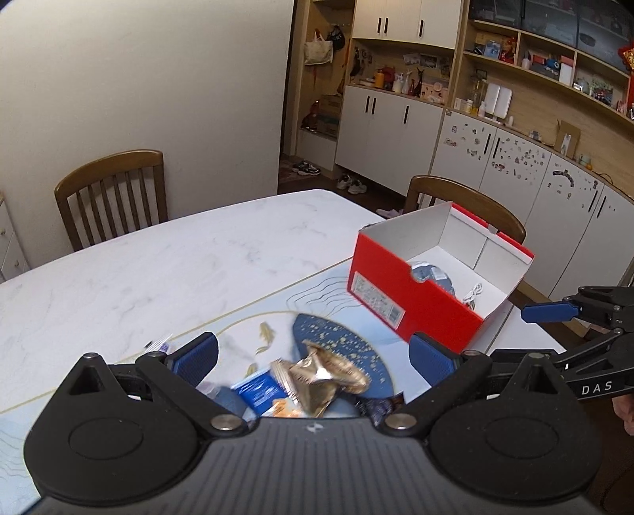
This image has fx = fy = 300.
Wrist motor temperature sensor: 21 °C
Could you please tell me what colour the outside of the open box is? The outside of the open box is mainly red.
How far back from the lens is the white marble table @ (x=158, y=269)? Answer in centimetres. 45.5 cm
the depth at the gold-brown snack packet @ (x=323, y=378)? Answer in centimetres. 29.1 cm
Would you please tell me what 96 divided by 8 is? 96 divided by 8 is 12.
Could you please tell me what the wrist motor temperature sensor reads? The wrist motor temperature sensor reads 21 °C.
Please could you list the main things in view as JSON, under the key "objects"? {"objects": ["table", "open box", "snack packets", "wooden chairs", "cabinets", "shelves", "shoes", "hanging bag", "black gripper with blue pads"]}
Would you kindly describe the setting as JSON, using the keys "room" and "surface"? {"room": "indoor room with a dining table and built-in cabinets", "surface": "white marble-patterned tabletop"}
